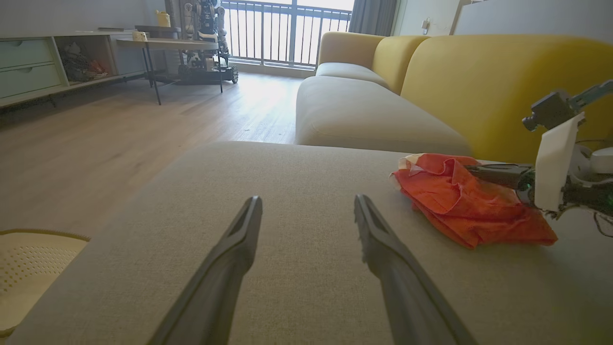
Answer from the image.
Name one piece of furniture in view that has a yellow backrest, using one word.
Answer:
Sofa
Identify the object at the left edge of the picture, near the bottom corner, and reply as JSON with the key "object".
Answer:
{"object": "basket"}
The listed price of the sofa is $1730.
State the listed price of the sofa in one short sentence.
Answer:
The listed price of the sofa is $1730.
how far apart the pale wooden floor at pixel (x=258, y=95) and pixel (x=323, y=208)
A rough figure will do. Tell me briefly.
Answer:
Around 2456 millimeters.
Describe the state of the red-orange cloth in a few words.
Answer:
Crumpled, not neatly folded
